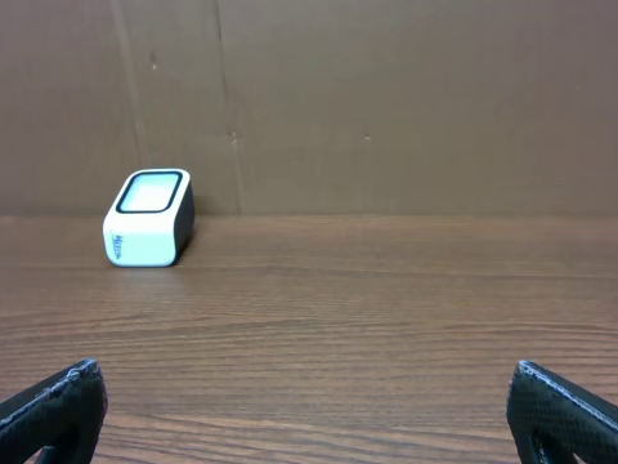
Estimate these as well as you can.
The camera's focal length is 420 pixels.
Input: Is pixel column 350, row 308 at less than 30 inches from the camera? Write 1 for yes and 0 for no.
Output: 1
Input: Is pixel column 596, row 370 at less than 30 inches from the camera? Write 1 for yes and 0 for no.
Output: 1
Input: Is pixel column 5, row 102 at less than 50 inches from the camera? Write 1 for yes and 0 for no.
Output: 1
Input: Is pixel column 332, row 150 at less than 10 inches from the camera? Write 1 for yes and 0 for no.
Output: 0
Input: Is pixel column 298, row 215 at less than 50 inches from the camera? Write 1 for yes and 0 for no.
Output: 1
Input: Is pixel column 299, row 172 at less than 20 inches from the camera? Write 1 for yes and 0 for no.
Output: 0
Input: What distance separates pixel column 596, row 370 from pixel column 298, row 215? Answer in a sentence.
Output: The direct distance between pixel column 596, row 370 and pixel column 298, row 215 works out to 16.3 inches.
